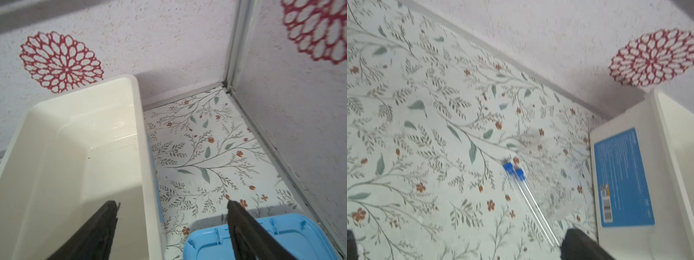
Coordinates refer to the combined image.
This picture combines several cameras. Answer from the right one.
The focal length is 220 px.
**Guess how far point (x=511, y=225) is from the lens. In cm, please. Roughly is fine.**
Seen from the camera, point (x=511, y=225) lies at a depth of 41 centimeters.

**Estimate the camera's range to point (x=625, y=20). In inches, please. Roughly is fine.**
The distance between the lens and point (x=625, y=20) is 21 inches.

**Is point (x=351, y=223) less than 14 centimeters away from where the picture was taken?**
no

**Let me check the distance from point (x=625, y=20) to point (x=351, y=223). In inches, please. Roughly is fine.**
The distance separating point (x=625, y=20) and point (x=351, y=223) is roughly 24 inches.

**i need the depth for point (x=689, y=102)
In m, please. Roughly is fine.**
The camera is separated from point (x=689, y=102) by 0.74 meters.

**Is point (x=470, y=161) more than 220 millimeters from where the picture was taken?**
yes

